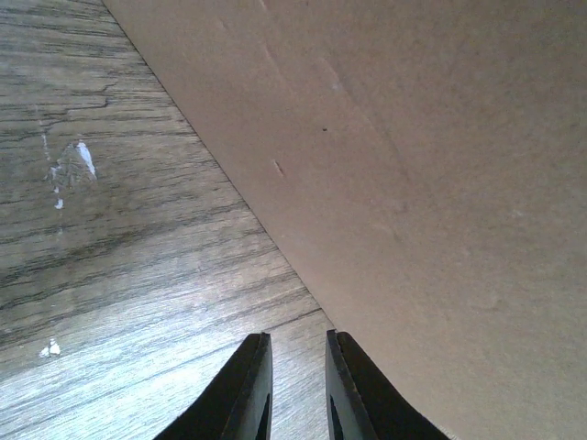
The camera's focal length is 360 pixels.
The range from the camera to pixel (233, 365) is 7.2 cm.
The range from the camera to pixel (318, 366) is 18.5 cm.
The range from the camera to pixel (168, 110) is 13.7 cm.
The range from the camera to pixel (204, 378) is 14.7 cm.
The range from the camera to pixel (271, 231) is 15.7 cm.
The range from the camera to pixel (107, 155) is 12.4 cm.
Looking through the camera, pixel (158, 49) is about 11.7 cm away.
